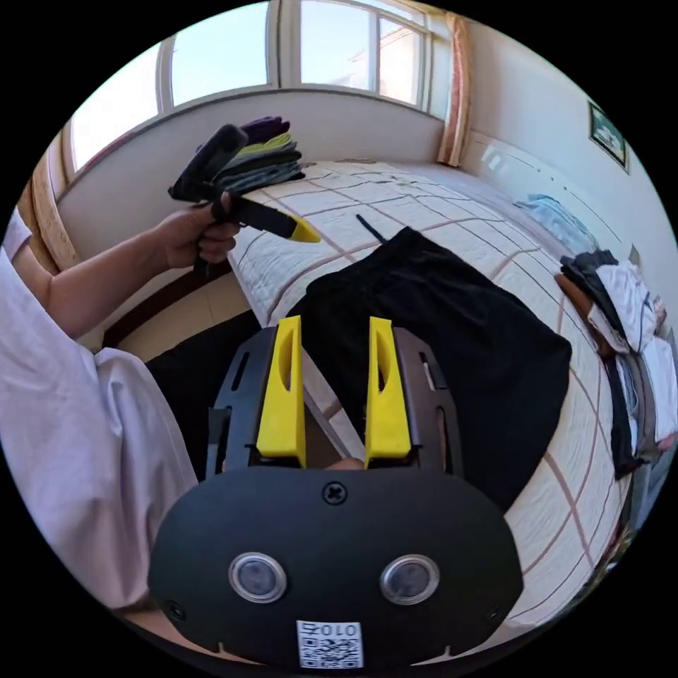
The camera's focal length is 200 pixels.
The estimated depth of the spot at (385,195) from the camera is 59.9 centimetres.
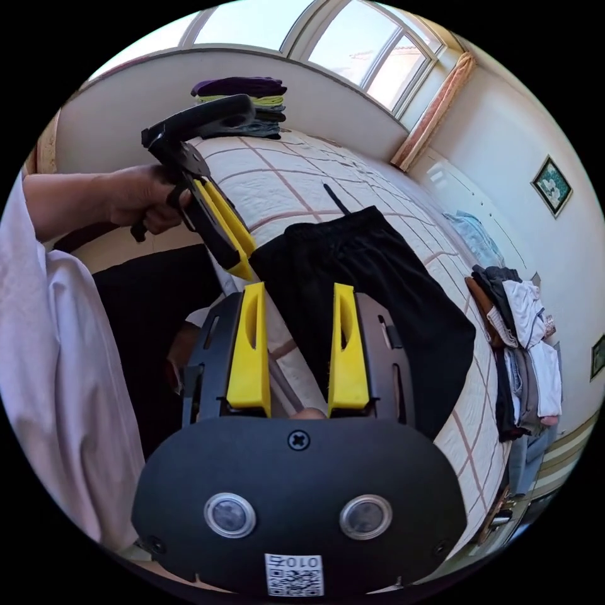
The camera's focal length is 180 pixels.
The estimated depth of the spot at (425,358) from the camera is 25.3 centimetres.
